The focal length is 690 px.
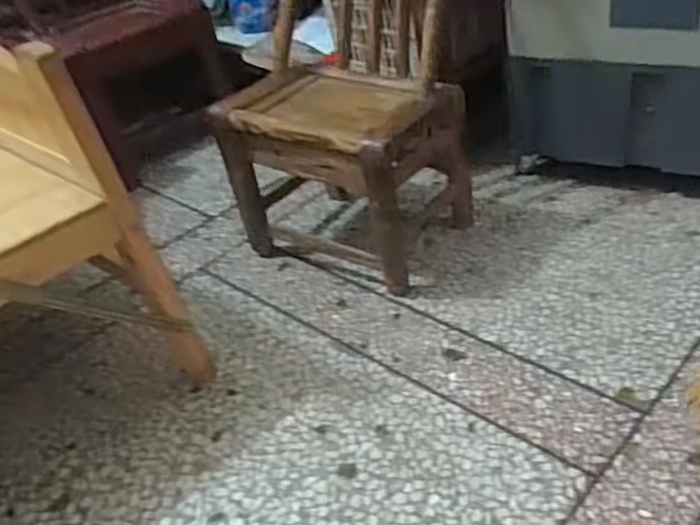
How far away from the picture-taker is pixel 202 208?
1692 mm

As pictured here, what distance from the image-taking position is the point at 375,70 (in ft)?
4.465

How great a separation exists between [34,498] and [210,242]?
648mm

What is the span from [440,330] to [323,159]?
1.161 ft

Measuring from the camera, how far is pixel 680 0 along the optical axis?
1.149m

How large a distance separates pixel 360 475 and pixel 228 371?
0.332 m

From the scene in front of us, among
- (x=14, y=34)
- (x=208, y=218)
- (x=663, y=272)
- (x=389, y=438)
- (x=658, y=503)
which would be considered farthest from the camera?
(x=14, y=34)

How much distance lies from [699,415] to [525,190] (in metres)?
0.719

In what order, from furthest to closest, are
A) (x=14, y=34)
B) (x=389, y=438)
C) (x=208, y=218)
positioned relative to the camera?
(x=14, y=34) > (x=208, y=218) > (x=389, y=438)

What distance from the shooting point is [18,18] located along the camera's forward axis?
6.363 feet

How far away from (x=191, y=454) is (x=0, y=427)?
1.206 ft

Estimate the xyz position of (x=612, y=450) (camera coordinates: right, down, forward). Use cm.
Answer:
(36.2, 25.9, 89.5)

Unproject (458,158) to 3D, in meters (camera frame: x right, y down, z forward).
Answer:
(0.208, -0.193, 1.301)

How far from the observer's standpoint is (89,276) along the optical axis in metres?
1.473

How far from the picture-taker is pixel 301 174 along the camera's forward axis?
52.54 inches

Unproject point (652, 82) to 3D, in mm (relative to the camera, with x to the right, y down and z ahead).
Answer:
(560, -333, 1239)

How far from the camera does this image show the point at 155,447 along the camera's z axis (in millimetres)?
1076

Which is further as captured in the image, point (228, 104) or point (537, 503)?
point (228, 104)

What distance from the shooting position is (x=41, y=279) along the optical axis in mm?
985

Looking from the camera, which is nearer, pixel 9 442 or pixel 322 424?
pixel 322 424

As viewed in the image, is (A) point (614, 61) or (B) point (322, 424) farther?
(A) point (614, 61)

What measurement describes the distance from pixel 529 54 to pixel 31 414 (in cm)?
108.2

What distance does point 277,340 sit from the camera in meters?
1.235
